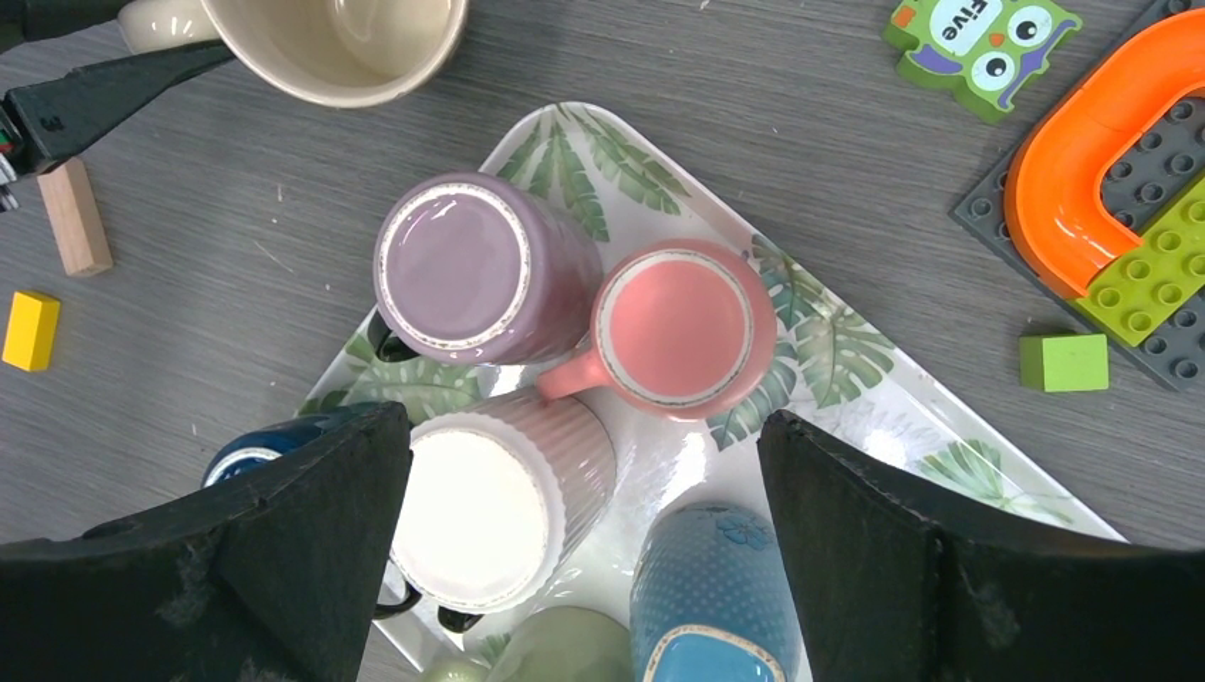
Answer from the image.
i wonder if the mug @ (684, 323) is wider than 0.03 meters yep
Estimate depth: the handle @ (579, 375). 25 centimeters
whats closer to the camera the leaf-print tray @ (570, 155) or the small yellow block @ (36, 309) the leaf-print tray
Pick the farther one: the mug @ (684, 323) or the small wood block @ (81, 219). the small wood block
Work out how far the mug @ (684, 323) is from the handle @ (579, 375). 5 centimeters
